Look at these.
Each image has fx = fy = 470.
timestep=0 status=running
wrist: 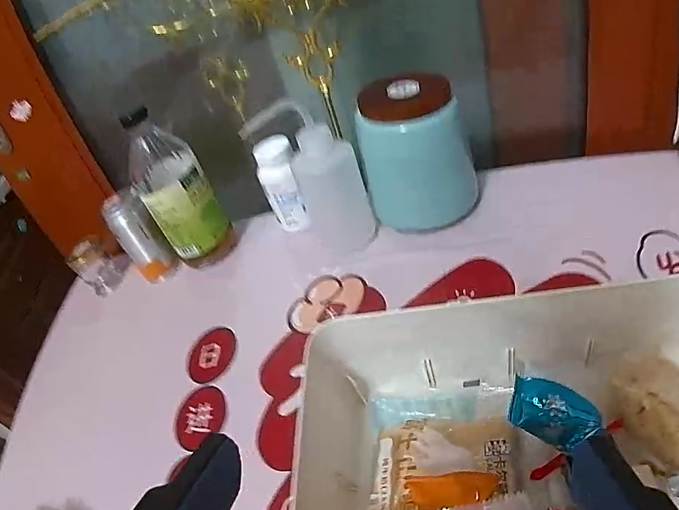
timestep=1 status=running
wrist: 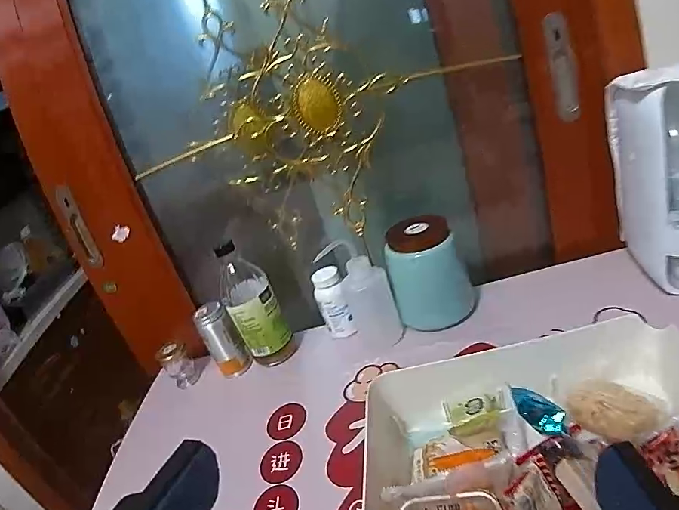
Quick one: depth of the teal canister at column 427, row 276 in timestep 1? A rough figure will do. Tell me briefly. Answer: Roughly 24in from the viewpoint.
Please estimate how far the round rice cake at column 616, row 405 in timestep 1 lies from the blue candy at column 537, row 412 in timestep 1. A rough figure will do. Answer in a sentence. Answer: I get 3in.
